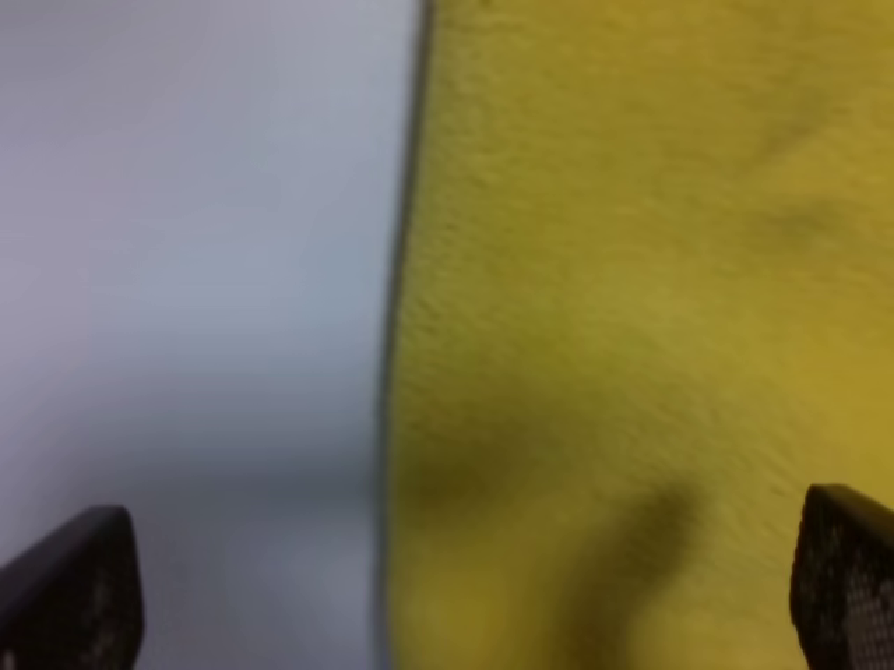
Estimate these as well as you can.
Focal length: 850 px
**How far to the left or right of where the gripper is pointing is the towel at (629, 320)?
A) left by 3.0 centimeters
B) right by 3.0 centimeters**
B

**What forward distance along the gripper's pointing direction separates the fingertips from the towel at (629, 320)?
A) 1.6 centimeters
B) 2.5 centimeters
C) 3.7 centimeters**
C

